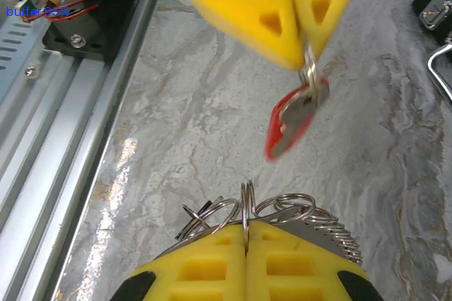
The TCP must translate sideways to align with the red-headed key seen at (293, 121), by fifteen millimetres to the right.
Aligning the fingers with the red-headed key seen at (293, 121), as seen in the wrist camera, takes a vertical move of thirty-three millimetres up.
